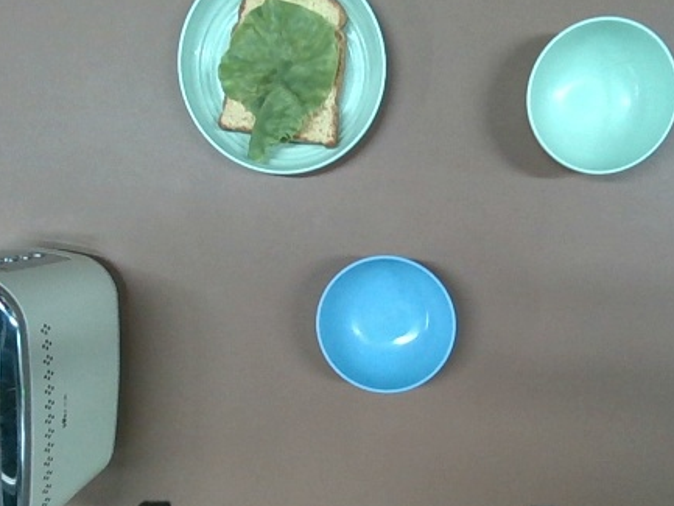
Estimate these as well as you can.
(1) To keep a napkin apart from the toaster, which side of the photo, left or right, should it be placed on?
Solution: Right.
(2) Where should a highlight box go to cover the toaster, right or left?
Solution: Left.
